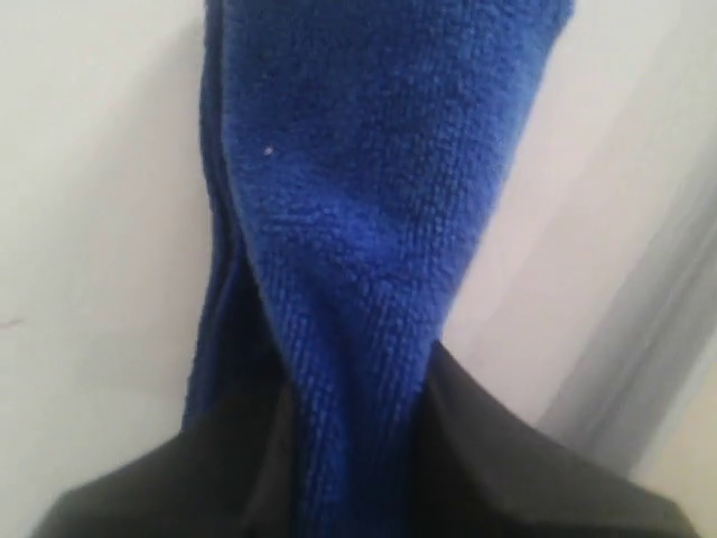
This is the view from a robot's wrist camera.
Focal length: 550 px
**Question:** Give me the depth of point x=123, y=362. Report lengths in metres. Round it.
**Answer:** About 0.14 m.

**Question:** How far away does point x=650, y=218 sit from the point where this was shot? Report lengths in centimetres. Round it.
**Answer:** Roughly 15 cm from the viewpoint.

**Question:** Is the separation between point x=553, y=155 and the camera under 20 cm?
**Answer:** yes

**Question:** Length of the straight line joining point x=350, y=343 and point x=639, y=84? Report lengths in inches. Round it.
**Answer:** Around 4 in, point to point.

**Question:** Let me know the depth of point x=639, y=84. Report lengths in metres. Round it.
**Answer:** Depth: 0.15 m.

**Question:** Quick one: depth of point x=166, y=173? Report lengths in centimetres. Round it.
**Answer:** It's 13 cm away.

